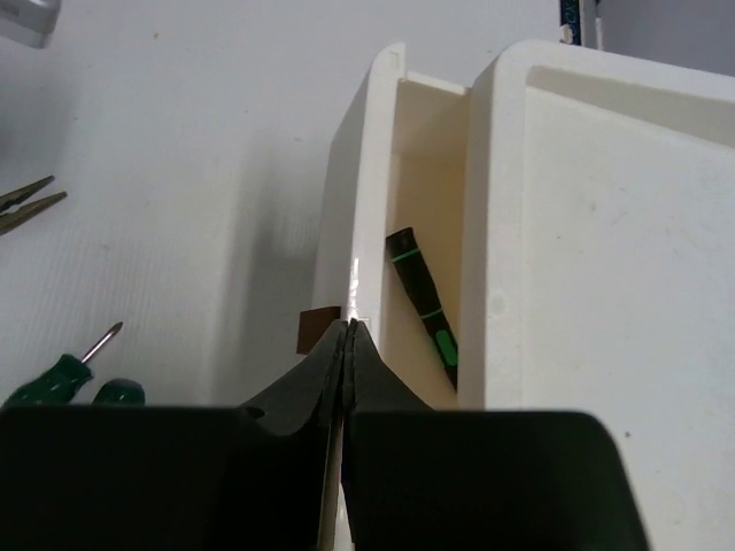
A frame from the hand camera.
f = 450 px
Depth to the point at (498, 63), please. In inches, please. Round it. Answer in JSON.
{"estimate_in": 8}

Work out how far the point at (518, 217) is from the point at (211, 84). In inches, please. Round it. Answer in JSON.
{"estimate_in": 14}

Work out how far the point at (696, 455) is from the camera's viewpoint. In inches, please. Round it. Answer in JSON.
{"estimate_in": 8}

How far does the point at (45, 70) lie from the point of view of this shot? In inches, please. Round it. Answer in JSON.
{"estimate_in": 14}

